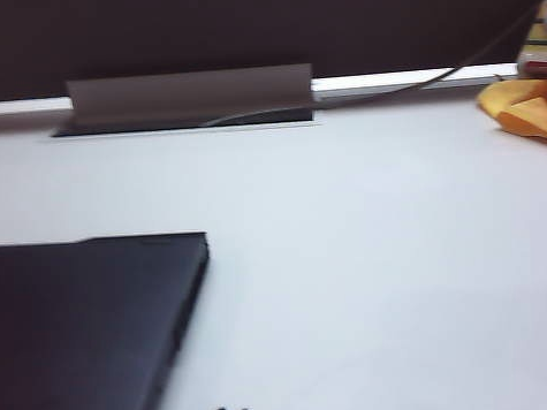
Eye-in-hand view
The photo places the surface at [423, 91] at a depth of 30.2 inches.
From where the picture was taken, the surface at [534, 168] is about 20.3 inches away.
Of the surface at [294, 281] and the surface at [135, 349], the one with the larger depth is the surface at [294, 281].
